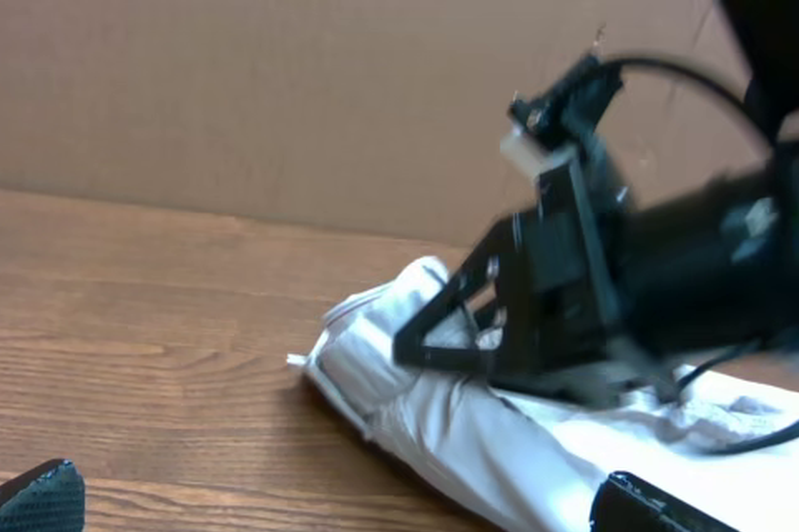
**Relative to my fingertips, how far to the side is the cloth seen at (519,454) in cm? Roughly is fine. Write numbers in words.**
Right eight centimetres

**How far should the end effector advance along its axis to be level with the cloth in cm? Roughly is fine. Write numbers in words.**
Thirteen centimetres

